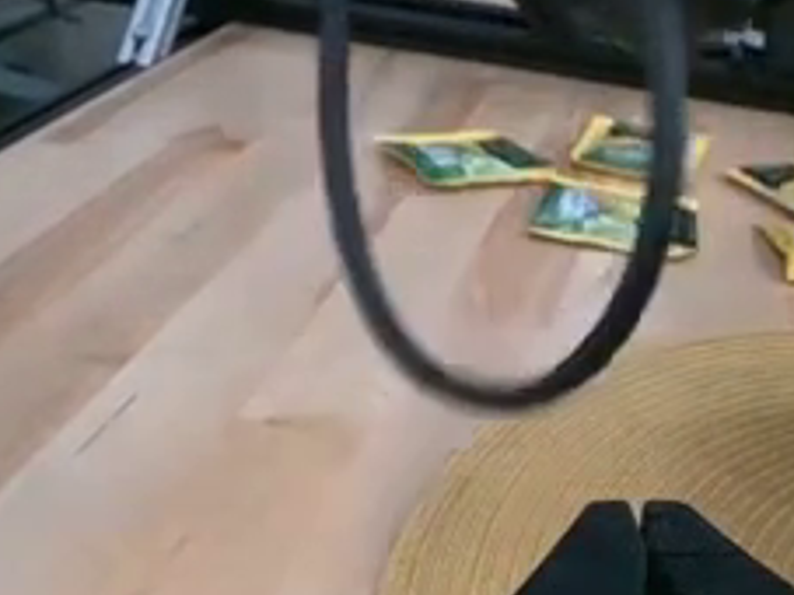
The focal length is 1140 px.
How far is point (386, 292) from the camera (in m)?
0.446
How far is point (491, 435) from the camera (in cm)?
37.2
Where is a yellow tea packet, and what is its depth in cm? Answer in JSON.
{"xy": [466, 155], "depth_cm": 57.9}
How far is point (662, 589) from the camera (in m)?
0.087
